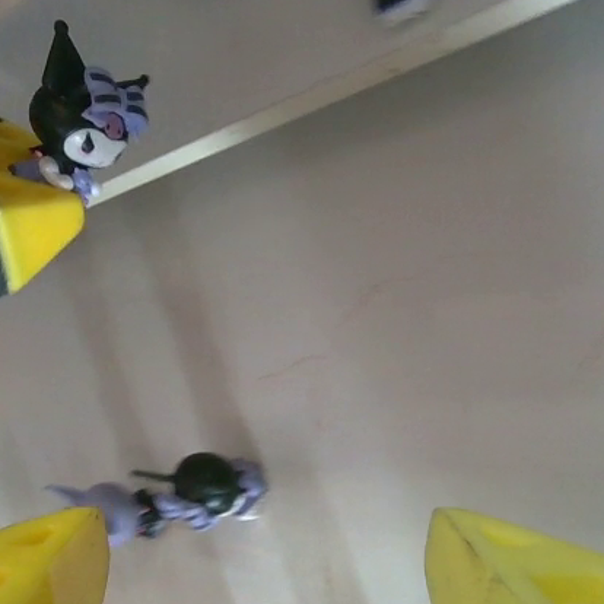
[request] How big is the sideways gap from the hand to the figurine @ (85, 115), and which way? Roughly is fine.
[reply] About 63 mm to the left, I think.
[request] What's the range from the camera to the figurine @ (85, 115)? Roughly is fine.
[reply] Roughly 198 mm from the viewpoint.
